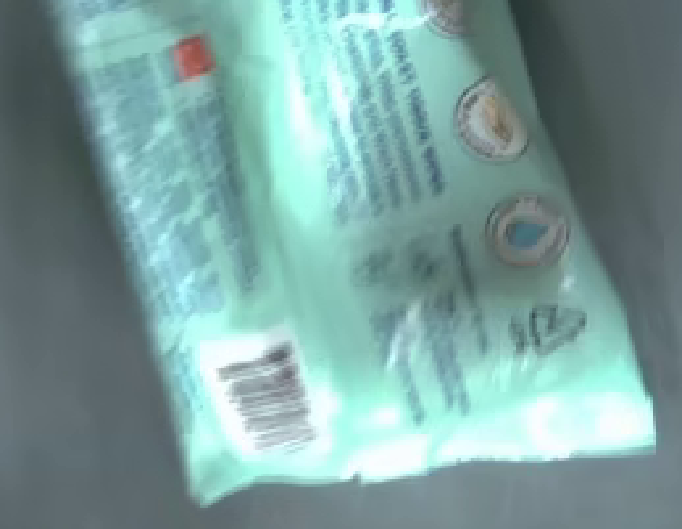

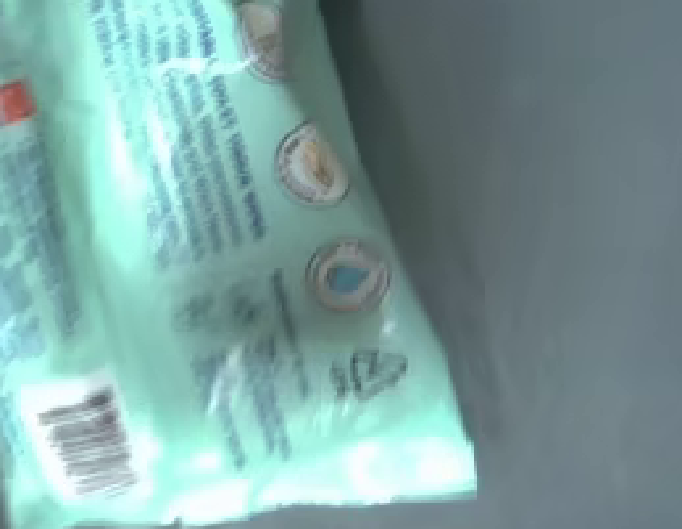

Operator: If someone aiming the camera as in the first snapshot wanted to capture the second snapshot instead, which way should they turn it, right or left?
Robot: right
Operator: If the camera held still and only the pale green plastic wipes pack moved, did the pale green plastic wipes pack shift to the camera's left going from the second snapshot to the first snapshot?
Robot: no
